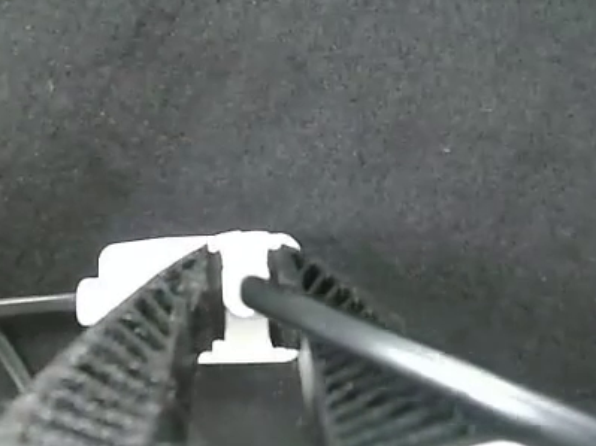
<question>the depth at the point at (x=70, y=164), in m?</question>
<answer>I'd say 0.185 metres.</answer>
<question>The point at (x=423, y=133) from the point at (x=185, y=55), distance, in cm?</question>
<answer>6.9 centimetres or so.</answer>
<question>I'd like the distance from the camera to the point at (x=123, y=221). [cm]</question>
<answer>The camera is 18.2 centimetres from the point at (x=123, y=221).</answer>
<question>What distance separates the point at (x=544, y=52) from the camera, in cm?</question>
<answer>It's about 17.9 centimetres away.</answer>
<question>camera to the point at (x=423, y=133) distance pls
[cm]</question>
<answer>The camera is 17.9 centimetres from the point at (x=423, y=133).</answer>
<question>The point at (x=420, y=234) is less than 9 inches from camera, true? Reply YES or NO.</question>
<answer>YES</answer>
